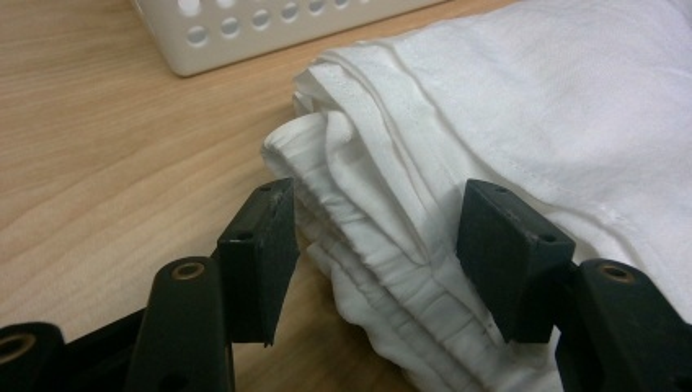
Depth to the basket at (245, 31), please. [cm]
16.3 centimeters
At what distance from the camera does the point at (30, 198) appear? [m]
0.131 meters
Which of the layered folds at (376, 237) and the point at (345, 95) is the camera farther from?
the point at (345, 95)
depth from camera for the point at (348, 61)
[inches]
5.1 inches
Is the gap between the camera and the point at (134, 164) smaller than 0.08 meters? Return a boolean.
false
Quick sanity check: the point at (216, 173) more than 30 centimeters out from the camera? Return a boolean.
false
